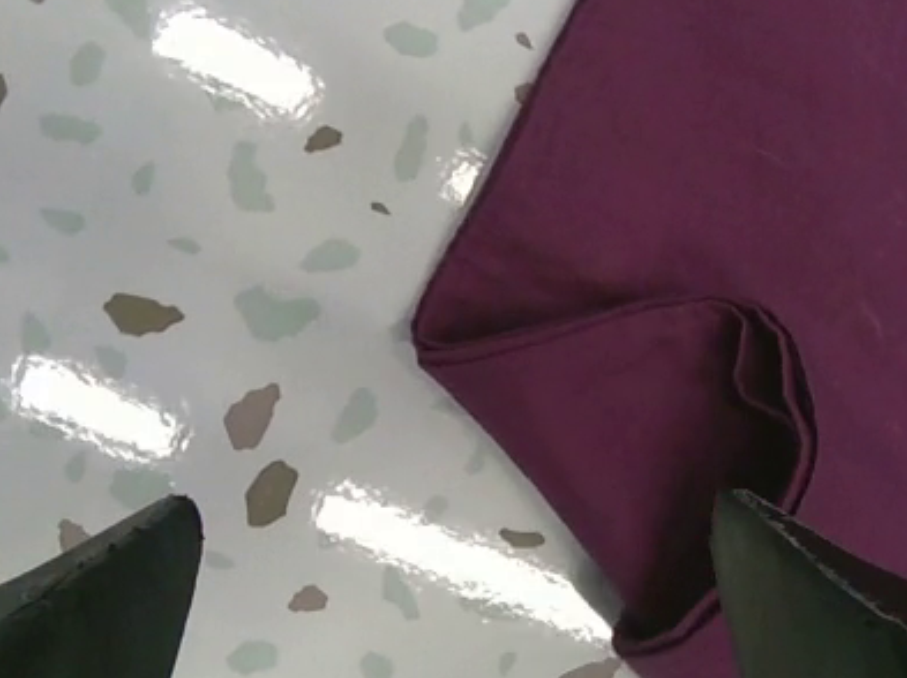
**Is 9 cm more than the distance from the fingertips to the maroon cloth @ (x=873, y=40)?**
Nope

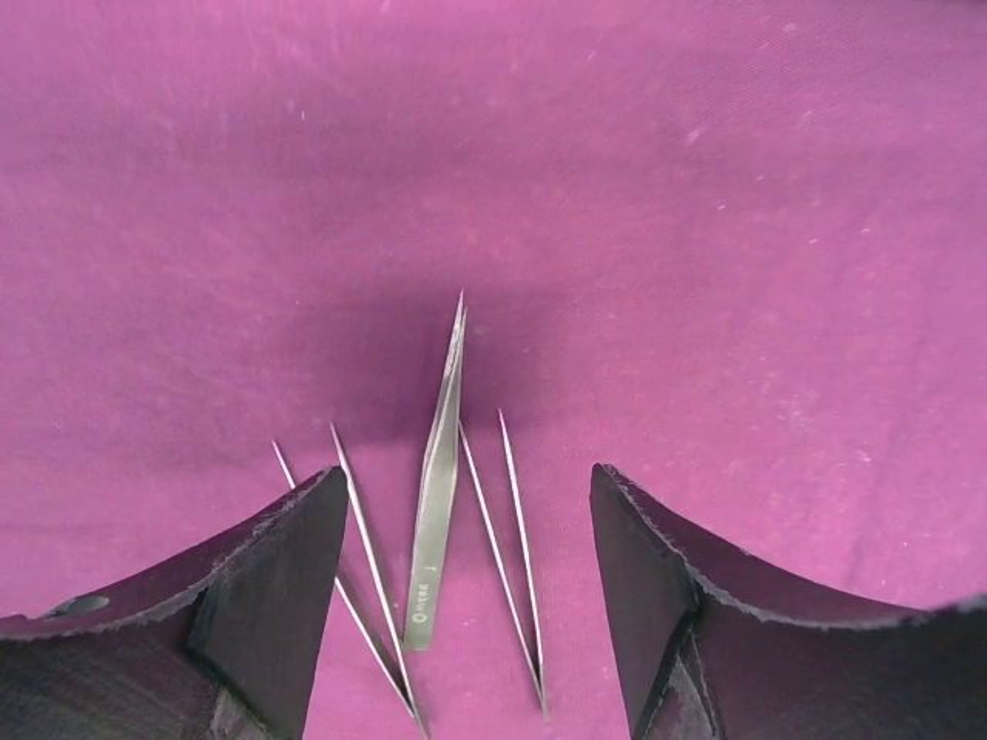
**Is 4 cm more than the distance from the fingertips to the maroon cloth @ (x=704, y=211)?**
Nope

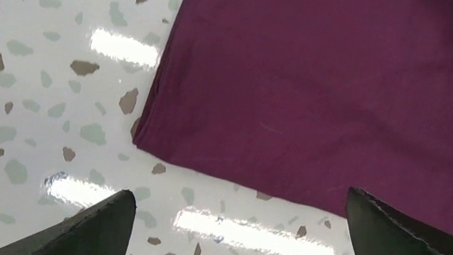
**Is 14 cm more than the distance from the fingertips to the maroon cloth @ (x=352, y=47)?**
Nope

